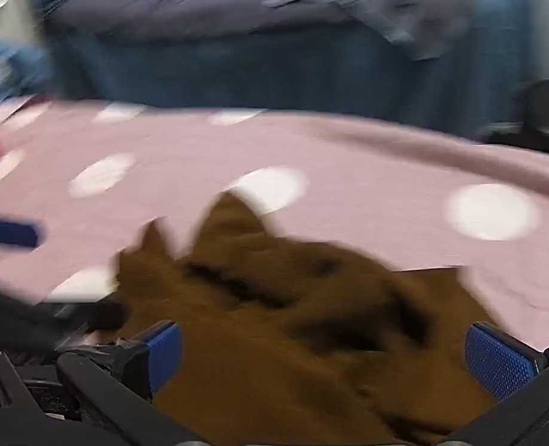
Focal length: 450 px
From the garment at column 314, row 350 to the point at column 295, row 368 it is 1.0 inches.
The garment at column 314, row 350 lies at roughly 8.7 inches from the camera.
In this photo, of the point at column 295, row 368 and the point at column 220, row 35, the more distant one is the point at column 220, row 35.
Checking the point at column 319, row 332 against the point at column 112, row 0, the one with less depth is the point at column 319, row 332.
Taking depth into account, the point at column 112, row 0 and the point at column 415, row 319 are 56.3 inches apart.
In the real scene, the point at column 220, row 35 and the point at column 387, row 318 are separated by 34.3 inches, point to point.
